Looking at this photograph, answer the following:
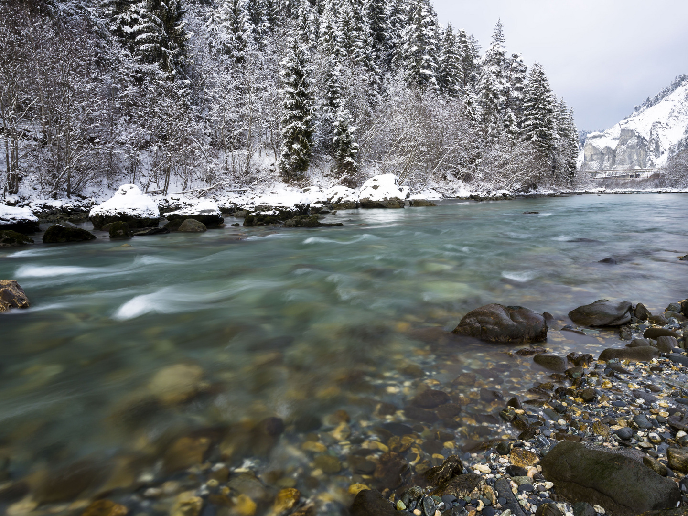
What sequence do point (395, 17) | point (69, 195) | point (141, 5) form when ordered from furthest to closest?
point (395, 17) → point (141, 5) → point (69, 195)

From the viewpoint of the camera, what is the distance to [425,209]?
24.8 metres

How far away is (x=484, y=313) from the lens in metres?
4.18

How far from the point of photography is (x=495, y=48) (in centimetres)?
4699

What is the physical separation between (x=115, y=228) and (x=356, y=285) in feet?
31.1

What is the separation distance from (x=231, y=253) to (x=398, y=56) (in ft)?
139

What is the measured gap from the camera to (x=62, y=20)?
26314 millimetres

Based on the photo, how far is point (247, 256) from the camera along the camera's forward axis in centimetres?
960

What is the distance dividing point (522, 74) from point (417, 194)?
2733cm

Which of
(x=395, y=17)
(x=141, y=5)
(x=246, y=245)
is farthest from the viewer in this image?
(x=395, y=17)

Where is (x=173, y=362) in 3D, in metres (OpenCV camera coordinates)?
(-1.63, 1.01, 3.70)

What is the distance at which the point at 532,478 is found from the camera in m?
2.06

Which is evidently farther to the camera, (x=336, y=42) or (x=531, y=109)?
(x=531, y=109)

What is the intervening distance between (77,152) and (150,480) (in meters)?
22.9

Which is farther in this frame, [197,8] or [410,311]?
[197,8]

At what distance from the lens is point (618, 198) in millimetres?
40811

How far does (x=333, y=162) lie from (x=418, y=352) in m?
32.3

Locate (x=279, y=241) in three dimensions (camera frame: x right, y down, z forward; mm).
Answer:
(-1994, -496, 11897)

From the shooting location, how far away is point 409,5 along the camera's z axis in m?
48.3

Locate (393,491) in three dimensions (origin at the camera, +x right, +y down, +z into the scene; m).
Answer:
(0.27, 1.27, 2.09)

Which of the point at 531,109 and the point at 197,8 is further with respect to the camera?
the point at 531,109

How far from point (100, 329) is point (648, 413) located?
534 cm

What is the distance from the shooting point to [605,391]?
2889mm
